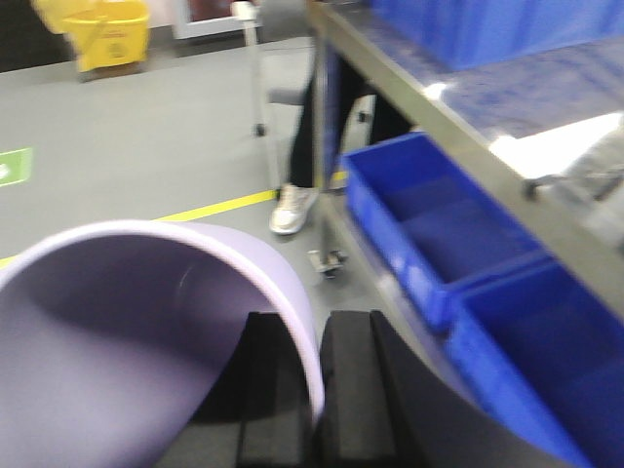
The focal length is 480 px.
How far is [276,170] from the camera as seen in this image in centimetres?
187.4

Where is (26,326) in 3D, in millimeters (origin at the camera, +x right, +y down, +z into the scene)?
(-66, 25, 113)

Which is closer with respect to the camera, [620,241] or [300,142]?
[620,241]

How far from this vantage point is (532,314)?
39.13 inches

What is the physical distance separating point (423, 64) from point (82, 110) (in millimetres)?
2243

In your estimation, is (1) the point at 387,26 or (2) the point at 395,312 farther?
(2) the point at 395,312

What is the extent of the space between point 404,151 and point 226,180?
3.297 ft

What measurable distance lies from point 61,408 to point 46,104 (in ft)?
9.424

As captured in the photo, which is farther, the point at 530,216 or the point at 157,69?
the point at 157,69

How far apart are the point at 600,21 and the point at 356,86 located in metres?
0.551

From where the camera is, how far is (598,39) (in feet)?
2.796

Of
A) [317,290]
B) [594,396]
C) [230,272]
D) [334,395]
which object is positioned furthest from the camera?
[317,290]

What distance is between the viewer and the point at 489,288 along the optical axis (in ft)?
2.858

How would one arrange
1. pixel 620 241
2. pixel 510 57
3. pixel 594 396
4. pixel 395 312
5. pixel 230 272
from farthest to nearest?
pixel 395 312 → pixel 594 396 → pixel 510 57 → pixel 620 241 → pixel 230 272

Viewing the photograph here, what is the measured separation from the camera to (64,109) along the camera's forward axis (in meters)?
2.536

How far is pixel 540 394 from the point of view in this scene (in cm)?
87.6

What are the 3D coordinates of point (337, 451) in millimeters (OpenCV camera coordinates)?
(4, 37, 76)

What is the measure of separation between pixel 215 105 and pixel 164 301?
250.5cm

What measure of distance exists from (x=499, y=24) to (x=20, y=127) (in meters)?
2.398

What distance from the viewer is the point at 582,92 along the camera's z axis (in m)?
0.706

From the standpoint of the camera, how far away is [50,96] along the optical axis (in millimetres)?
2650

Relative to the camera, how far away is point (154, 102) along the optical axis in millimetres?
2577

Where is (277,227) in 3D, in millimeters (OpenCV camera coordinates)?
(-123, 36, 1758)
